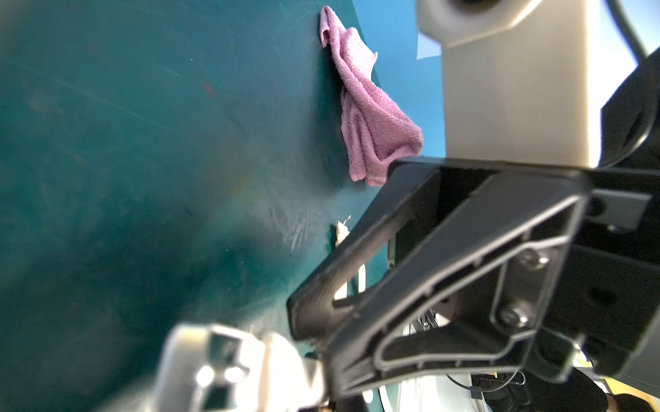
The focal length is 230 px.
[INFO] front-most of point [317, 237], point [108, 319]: Point [108, 319].
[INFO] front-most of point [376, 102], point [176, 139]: Point [176, 139].
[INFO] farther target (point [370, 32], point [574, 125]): Point [370, 32].
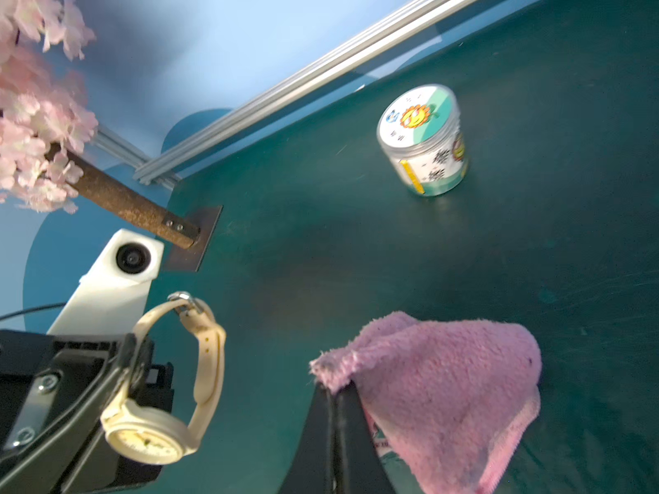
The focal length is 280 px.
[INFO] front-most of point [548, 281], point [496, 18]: Point [548, 281].
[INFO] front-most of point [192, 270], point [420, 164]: Point [420, 164].
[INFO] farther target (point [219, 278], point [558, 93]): Point [219, 278].
